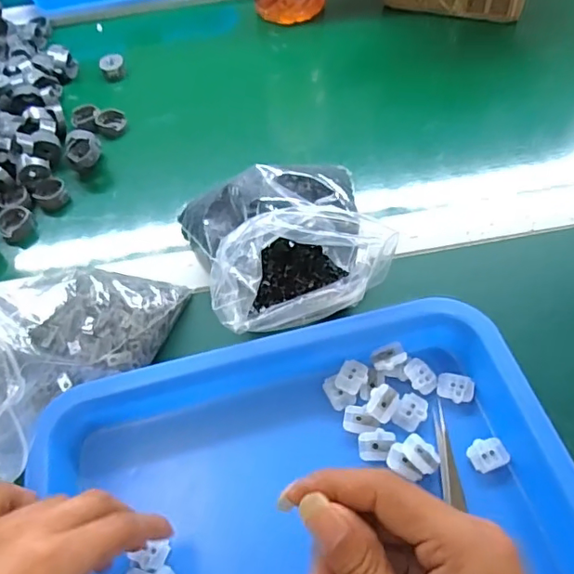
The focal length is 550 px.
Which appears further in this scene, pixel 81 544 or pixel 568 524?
pixel 568 524

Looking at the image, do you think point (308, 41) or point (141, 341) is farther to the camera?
point (308, 41)

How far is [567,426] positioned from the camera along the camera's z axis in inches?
13.19

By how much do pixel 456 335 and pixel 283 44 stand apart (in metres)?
0.476

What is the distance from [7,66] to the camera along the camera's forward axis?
0.569 meters

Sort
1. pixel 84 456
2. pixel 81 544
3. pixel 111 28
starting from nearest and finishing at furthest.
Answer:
pixel 81 544
pixel 84 456
pixel 111 28

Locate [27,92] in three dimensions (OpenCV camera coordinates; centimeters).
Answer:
(-26.1, -19.6, 55.2)

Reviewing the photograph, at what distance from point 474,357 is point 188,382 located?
183 mm

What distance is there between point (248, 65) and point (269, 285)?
0.424 meters

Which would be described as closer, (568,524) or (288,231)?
(568,524)

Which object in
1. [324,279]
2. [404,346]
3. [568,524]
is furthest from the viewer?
[324,279]

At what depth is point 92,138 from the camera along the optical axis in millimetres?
487

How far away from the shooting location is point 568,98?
95.6 centimetres

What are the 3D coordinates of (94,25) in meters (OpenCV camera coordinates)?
(-0.235, -0.319, 0.669)

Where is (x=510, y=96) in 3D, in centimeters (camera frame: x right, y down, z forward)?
(37.7, -32.2, 92.6)

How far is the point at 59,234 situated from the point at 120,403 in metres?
0.196

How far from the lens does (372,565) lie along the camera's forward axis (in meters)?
0.194

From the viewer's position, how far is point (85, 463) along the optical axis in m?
0.325

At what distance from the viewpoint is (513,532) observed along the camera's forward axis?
29.9cm

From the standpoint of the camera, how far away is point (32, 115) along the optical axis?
509mm

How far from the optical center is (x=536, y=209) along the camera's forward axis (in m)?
0.431

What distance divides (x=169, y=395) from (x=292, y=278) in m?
0.118

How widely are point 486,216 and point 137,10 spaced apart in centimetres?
50.2
